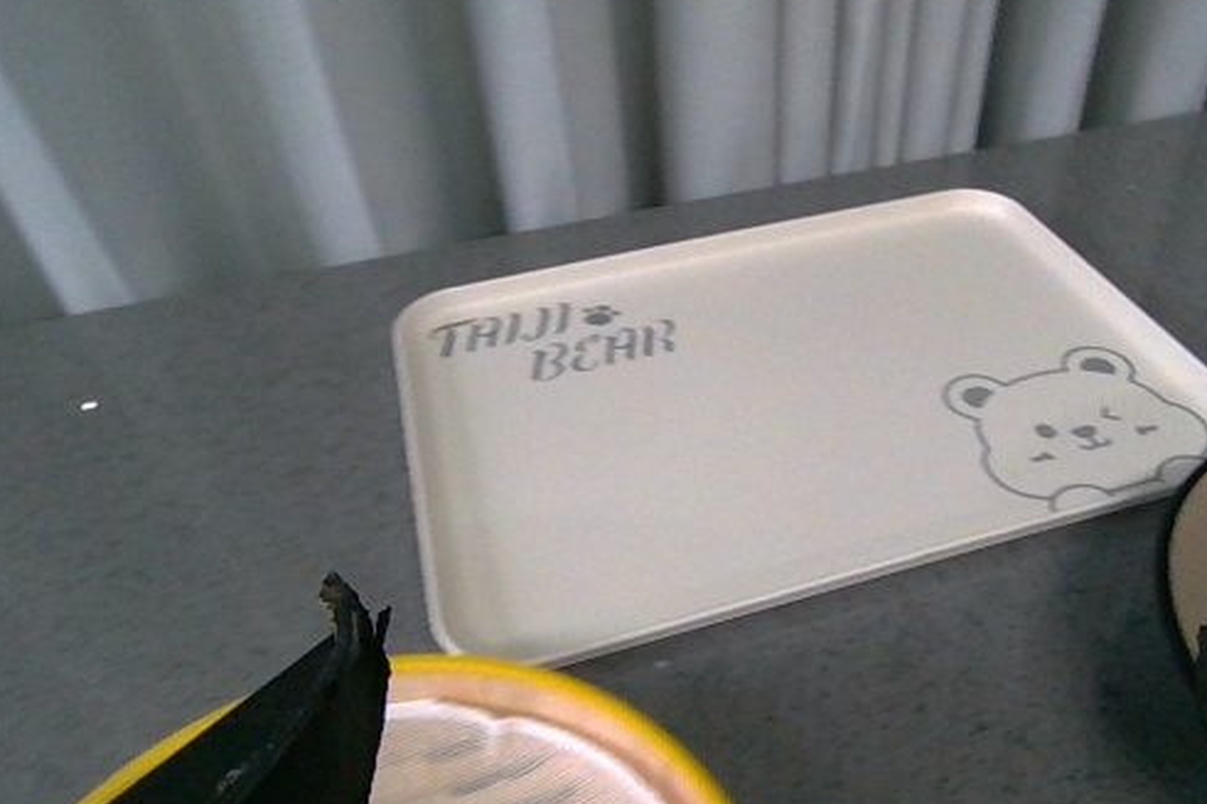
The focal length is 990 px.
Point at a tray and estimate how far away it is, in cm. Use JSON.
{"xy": [679, 436], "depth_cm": 48.6}
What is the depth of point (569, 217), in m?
0.628
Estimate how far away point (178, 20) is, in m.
0.520
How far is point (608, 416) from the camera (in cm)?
50.0
